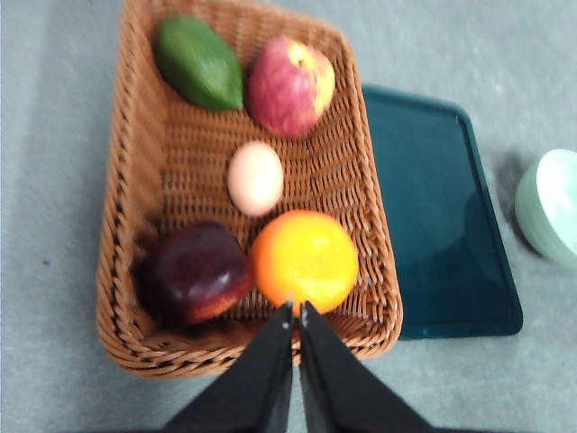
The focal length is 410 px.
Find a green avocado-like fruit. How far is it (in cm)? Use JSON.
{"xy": [199, 61], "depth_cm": 31.2}
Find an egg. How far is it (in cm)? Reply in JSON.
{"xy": [254, 177], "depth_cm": 30.7}
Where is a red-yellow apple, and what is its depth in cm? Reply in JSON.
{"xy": [290, 86], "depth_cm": 31.7}
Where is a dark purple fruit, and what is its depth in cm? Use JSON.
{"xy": [194, 273], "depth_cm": 24.0}
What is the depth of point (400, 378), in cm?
34.5
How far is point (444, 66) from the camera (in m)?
0.534
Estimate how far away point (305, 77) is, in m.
0.318
